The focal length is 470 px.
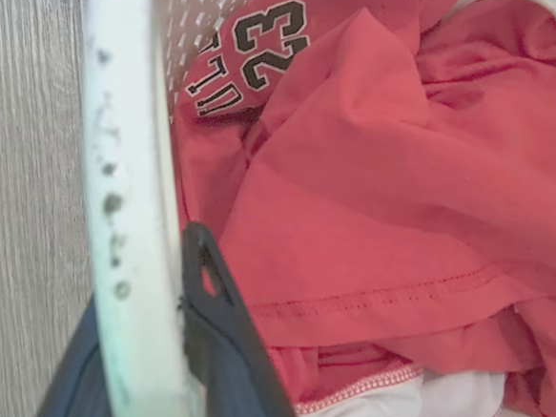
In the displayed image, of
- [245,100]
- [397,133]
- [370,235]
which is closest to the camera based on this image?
[397,133]

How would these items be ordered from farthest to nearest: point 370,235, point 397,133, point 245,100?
point 245,100, point 370,235, point 397,133

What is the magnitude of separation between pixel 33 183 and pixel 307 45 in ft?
0.591

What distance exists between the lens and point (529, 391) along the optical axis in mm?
219

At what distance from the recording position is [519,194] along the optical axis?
0.161m

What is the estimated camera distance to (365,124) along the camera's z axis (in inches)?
5.77

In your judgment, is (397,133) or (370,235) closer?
(397,133)

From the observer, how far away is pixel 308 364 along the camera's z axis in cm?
17.6

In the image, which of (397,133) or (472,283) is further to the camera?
(472,283)

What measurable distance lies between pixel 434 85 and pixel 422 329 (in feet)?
0.319

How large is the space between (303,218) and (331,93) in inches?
1.69

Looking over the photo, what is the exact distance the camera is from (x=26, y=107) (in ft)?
0.842

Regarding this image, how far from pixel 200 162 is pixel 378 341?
9.3cm

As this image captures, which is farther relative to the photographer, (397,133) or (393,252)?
(393,252)

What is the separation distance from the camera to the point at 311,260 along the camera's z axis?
6.49 inches

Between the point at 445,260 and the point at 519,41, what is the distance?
0.364ft

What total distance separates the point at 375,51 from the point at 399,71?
0.011 meters

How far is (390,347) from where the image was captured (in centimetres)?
18.2

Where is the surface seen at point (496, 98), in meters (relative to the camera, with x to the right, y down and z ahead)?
(0.081, -0.042, 0.192)

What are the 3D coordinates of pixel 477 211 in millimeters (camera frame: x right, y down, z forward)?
(61, 0, 162)

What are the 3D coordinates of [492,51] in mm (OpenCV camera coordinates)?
(90, -68, 215)

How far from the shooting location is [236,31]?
183 millimetres

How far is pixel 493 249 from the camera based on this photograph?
0.174 meters
